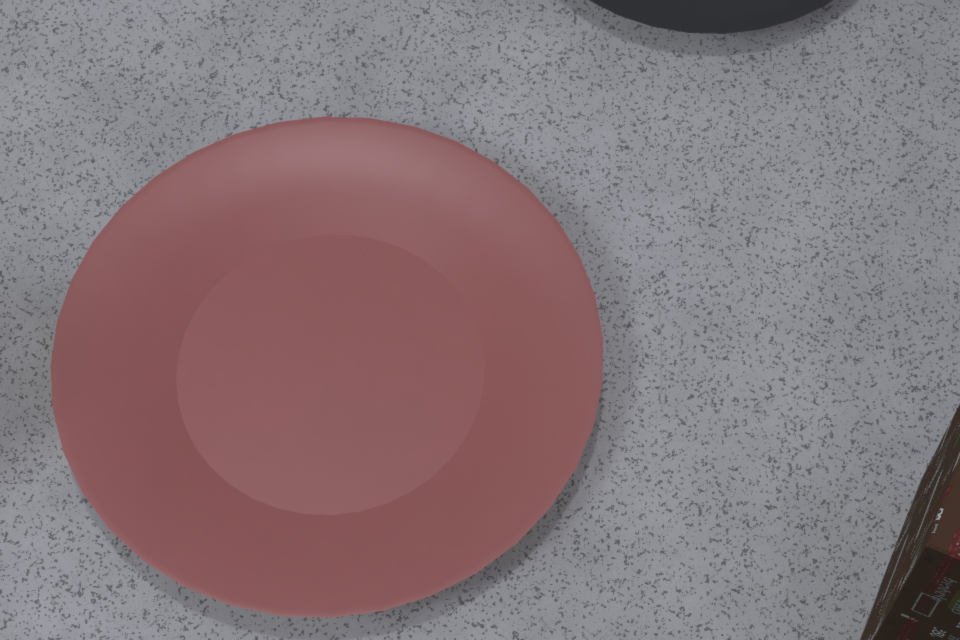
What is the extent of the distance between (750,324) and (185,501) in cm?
21.4

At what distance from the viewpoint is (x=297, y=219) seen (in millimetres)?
751

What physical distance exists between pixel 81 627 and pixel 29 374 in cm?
9.9

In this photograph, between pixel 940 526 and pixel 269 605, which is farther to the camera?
pixel 269 605

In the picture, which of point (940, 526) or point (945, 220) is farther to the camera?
point (945, 220)

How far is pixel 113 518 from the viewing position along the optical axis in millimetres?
686

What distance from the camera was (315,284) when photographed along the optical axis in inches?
29.19

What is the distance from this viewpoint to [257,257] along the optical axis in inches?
29.39

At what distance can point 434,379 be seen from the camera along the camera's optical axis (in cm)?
72.4

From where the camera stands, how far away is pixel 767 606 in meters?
0.690

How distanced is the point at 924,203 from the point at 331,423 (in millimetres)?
238

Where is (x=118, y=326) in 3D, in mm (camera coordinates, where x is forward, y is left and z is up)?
(725, 130, -2)

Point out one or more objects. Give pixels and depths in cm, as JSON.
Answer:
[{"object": "plate", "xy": [327, 367], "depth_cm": 72.7}]

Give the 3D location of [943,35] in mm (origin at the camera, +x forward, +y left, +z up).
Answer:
(792, -182, 112)

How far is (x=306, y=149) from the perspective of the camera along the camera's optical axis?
0.753m

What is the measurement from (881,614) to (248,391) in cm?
24.3

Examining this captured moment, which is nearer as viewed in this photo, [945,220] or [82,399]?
[82,399]

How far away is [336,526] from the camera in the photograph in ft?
2.288
